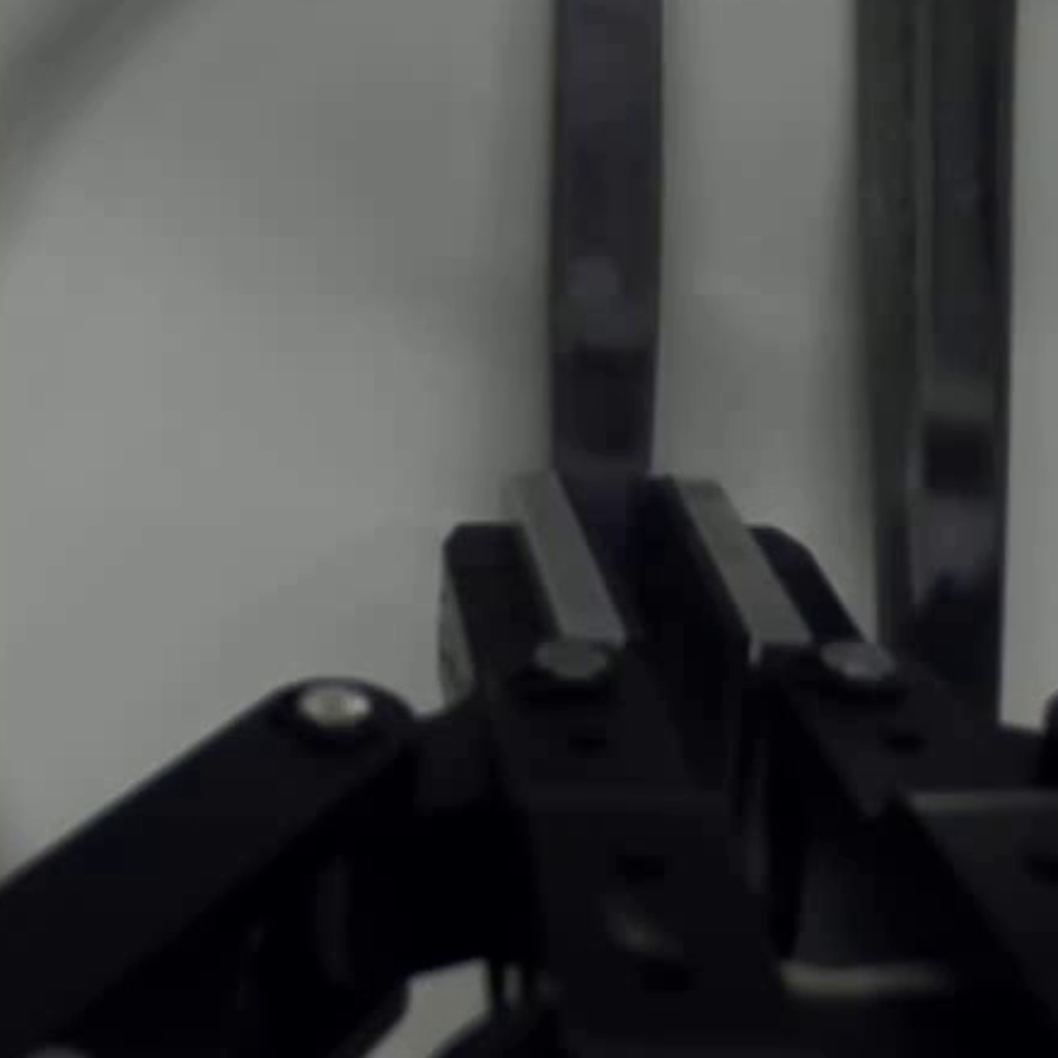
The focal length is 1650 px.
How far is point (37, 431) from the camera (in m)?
0.18
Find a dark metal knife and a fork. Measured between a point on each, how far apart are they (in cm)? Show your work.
Dark metal knife: pixel (612, 78), depth ≈ 17.6 cm
Fork: pixel (938, 105), depth ≈ 17.5 cm
Offset in the image plane ≈ 3.4 cm
Depth offset = 17.6 − 17.5 = 0.1 cm
Distance = √(offset in the image plane² + depth offset²) = √(3.4² + 0.1²) = 3.4 cm
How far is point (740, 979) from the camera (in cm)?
8.5
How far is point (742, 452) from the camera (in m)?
0.18
